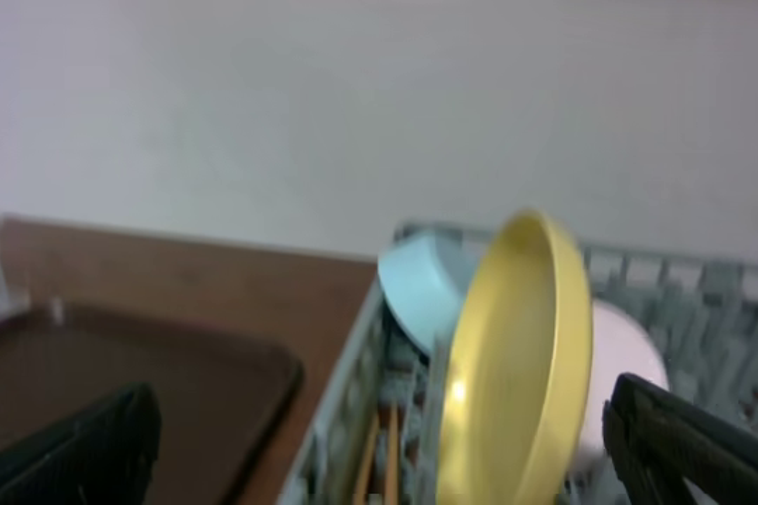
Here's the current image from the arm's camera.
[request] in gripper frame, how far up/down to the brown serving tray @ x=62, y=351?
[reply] 18.8 cm down
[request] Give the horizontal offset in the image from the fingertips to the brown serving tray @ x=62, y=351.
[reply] 29.1 cm to the left
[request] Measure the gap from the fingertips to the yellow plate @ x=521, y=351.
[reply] 21.1 cm
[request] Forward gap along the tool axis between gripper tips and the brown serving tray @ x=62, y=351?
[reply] 26.8 cm
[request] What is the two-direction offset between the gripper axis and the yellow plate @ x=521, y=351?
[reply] 9.0 cm to the right, then 10.4 cm down
